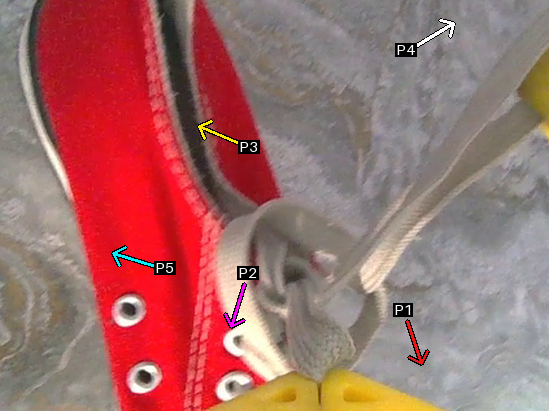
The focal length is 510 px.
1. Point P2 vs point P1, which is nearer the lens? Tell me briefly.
Looks like point P2.
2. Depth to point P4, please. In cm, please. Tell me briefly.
Roughly 28.9 centimeters from the viewpoint.
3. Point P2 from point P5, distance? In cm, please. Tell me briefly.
3.8 centimeters
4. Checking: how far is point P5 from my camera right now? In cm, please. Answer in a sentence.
The camera is 14.0 centimeters from point P5.
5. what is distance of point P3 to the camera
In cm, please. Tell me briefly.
Somewhere near 14.1 centimeters.
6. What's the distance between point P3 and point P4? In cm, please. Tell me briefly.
21.0 centimeters
